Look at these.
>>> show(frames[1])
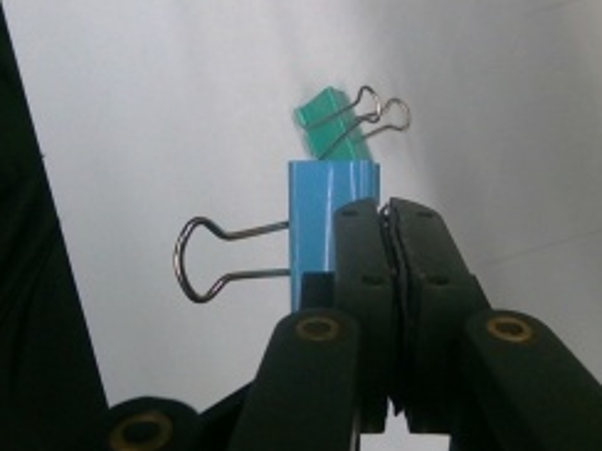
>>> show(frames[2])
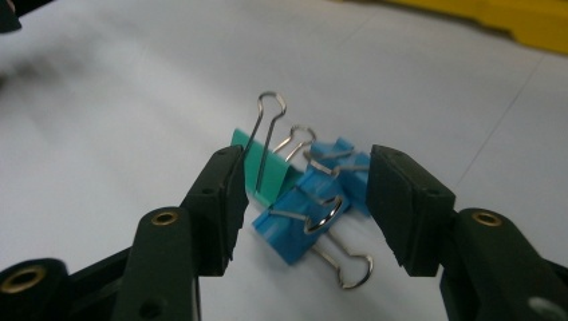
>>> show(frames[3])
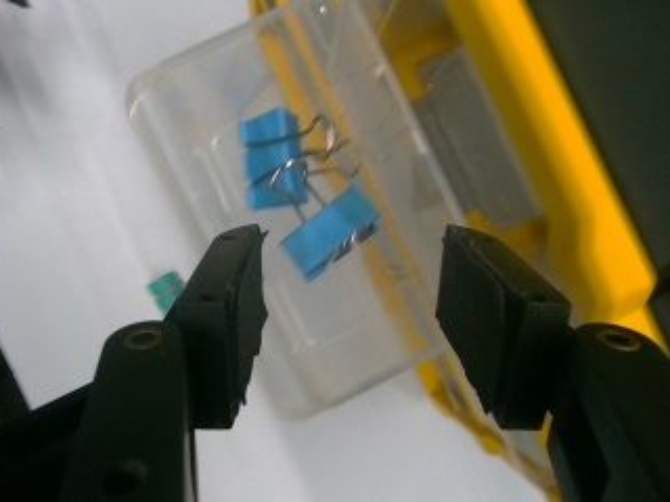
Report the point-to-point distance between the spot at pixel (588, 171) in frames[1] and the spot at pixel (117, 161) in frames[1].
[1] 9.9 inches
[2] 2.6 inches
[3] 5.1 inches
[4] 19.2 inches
1
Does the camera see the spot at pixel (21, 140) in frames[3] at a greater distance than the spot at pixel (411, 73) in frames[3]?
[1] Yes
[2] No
1
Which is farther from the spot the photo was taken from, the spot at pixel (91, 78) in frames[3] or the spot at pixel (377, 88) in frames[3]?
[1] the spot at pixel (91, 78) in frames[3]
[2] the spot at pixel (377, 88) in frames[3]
1
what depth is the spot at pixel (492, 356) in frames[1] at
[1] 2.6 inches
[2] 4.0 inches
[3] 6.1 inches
1
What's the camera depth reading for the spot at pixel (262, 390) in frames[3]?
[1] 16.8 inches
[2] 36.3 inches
1
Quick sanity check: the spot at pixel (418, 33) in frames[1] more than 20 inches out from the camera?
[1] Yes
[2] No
2
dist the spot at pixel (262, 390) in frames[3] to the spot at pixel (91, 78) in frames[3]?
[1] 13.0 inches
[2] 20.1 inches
1
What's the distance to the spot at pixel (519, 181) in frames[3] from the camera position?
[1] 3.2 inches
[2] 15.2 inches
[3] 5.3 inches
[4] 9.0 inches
4
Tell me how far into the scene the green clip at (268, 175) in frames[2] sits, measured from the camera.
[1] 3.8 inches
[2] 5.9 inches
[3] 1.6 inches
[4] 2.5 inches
2
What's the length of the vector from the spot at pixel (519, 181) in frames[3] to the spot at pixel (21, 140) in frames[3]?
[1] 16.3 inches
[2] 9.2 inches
1
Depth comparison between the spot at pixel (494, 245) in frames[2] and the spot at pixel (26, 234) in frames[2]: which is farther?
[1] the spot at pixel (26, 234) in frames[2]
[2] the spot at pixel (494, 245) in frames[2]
1
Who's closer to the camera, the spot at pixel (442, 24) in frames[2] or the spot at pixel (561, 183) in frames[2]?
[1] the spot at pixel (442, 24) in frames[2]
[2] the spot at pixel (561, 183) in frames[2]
2
